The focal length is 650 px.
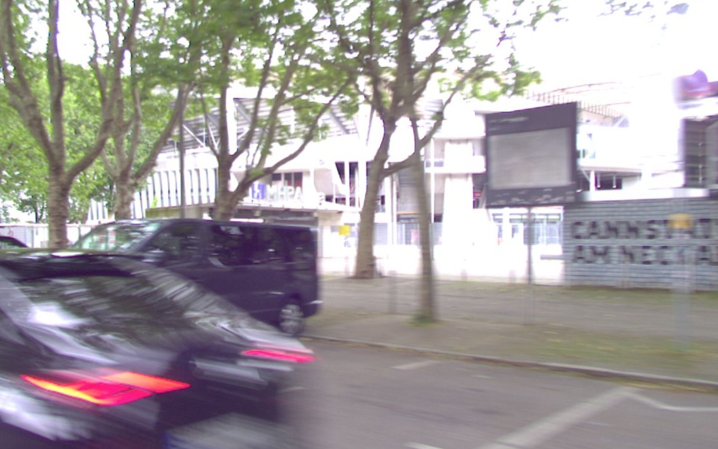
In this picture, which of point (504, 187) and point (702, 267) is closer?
point (702, 267)

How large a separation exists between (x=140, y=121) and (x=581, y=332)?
74.6 feet

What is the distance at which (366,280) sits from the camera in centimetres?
2086

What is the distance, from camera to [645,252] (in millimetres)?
18210

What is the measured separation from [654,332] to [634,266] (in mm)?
8148

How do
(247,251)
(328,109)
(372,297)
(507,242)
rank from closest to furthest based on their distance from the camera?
(247,251)
(372,297)
(328,109)
(507,242)

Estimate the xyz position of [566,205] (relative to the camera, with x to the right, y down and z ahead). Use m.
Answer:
(5.77, -0.51, 18.98)

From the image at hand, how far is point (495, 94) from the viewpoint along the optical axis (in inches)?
1126

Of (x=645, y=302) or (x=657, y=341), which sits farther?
(x=645, y=302)

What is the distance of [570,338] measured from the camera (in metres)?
10.6

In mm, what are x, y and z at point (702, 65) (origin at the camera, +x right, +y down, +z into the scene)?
(4580, -2082, 9250)

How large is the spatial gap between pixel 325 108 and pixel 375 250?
36.4 feet

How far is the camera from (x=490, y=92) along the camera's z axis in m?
28.9

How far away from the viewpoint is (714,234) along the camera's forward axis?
680 inches

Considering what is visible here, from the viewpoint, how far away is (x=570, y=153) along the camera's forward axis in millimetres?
18844

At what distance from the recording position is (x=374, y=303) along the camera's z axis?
20922mm

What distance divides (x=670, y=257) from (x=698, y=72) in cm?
973

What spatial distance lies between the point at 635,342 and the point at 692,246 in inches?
340

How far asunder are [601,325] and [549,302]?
385 cm

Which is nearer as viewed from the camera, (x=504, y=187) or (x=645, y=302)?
(x=645, y=302)

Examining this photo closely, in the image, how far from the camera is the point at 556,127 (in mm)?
19067

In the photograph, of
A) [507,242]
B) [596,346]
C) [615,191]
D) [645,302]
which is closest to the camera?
[596,346]

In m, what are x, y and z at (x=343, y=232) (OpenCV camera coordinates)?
(-1.07, 0.53, 41.73)
